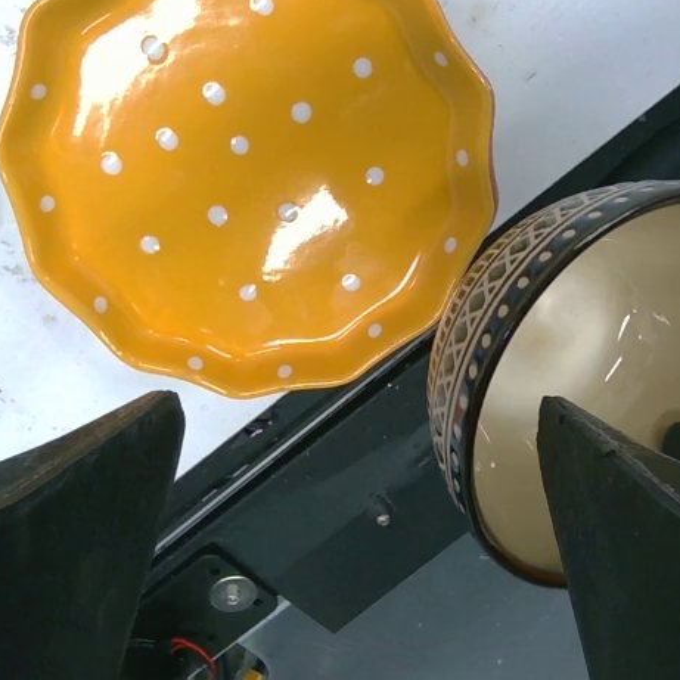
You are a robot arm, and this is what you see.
<question>Would turning the camera right swing it toward or away from the terracotta bowl at x=633, y=304?</question>
<answer>toward</answer>
<question>If air were blown at the terracotta bowl at x=633, y=304 from the outside inward toward the photo's middle, which way would the terracotta bowl at x=633, y=304 be pushed, right or left?</question>
<answer>left</answer>
